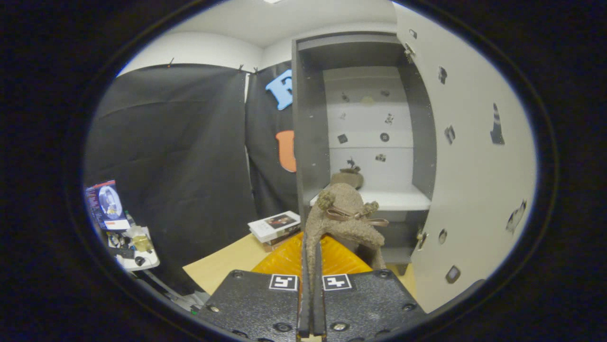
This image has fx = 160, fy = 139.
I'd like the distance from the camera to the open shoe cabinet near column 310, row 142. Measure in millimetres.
It's roughly 470 millimetres from the lens.

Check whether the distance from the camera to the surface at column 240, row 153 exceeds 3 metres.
no

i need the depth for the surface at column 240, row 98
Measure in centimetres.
Its depth is about 104.0 centimetres.

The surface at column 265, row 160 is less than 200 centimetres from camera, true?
yes

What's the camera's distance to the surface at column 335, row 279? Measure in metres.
Close to 0.066 metres.

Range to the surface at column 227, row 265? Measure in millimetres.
The surface at column 227, row 265 sits about 511 millimetres away.

